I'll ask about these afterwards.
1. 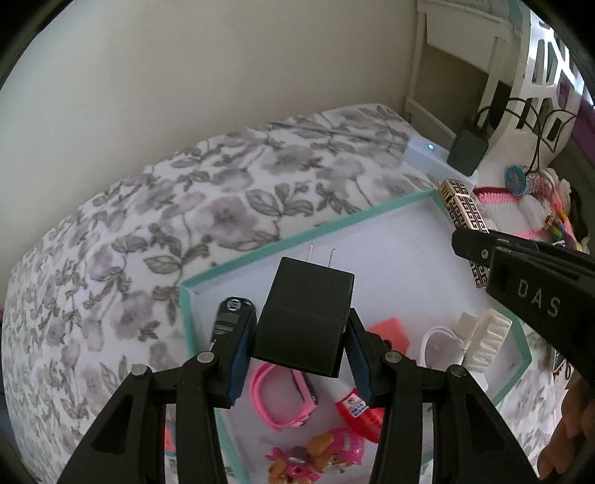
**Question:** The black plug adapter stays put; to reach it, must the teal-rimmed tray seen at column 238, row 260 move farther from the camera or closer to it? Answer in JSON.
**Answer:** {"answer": "closer"}

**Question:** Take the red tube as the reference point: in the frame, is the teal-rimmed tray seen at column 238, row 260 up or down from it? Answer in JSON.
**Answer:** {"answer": "up"}

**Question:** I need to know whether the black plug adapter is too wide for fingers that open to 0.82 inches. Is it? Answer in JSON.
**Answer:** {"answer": true}

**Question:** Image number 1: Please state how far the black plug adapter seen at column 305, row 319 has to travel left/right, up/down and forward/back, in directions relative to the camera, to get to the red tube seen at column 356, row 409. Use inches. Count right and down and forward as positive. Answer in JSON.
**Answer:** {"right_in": 1.6, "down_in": 3.4, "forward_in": 1.7}

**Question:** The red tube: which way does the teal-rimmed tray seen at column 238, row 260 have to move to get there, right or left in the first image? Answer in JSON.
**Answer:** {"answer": "right"}

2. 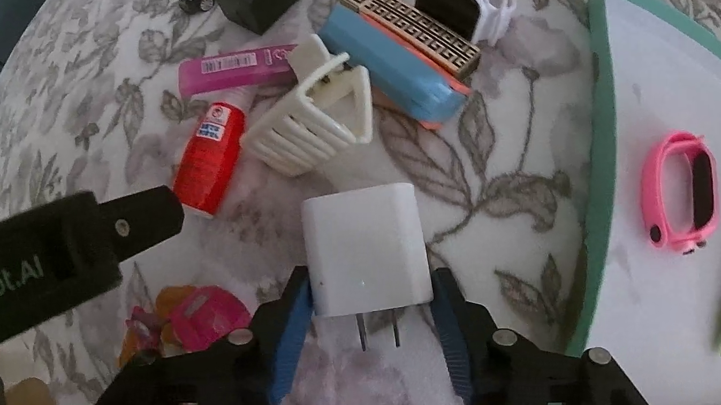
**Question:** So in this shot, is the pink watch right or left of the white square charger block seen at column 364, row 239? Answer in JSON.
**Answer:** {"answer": "right"}

